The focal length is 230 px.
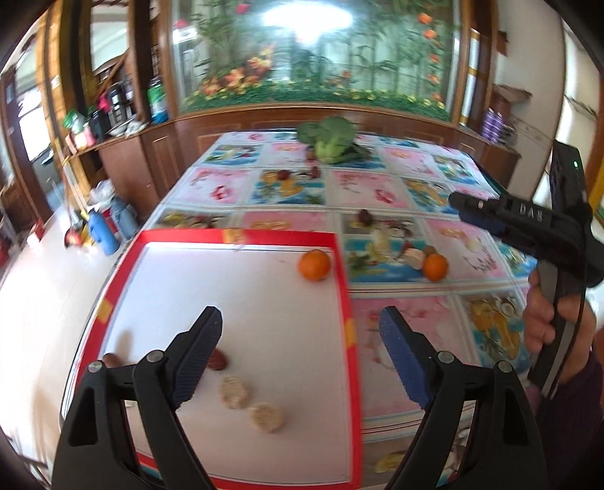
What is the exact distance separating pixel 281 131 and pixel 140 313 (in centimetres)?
59.4

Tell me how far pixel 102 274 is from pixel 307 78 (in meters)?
1.813

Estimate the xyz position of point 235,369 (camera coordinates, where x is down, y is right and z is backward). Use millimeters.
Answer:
(106, -56, -178)

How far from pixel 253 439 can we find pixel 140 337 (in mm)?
151

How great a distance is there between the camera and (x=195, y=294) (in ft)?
0.764

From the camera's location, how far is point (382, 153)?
20.49 inches

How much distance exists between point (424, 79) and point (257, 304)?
1.579 m

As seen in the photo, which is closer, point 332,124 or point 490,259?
point 490,259

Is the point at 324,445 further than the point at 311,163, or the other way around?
the point at 311,163

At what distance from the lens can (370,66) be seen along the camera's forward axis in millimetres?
993

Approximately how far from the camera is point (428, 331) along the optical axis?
0.678 ft

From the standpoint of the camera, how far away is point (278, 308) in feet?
0.746

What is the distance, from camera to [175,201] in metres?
0.361

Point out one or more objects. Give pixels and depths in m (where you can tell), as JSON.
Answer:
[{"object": "fruit-print tablecloth", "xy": [378, 189], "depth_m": 0.402}, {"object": "dark red date", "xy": [217, 360], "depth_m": 0.170}, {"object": "loose date", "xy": [364, 216], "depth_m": 0.318}, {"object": "brown round fruit", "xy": [110, 360]}, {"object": "orange", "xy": [314, 265], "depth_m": 0.238}]

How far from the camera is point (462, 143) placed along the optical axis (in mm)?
1121

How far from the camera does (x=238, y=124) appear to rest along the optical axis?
116.0cm

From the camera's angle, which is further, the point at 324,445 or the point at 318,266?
the point at 318,266

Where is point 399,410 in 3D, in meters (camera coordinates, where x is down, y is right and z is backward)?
(0.141, 0.087, -0.152)
